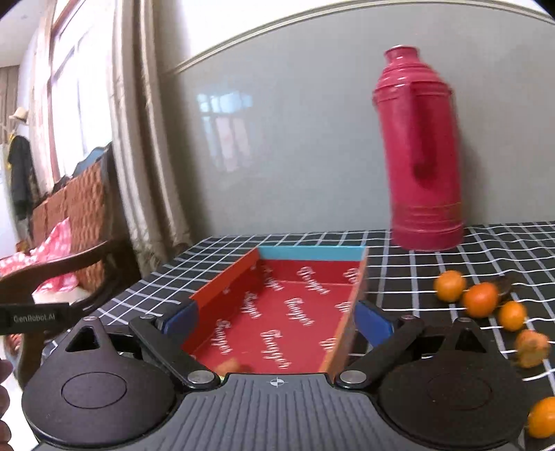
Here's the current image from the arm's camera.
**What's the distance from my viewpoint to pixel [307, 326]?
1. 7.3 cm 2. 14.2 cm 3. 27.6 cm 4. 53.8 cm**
3.

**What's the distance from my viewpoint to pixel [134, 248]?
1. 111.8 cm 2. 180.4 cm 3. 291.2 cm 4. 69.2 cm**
4.

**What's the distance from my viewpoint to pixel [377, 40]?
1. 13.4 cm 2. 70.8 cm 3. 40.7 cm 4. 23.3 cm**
3.

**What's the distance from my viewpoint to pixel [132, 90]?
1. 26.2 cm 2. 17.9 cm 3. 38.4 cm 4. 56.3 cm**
4.

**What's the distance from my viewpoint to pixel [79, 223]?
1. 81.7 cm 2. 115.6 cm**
1.

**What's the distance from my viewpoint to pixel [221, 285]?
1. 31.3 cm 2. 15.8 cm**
1.

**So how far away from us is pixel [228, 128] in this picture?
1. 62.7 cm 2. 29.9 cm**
1.

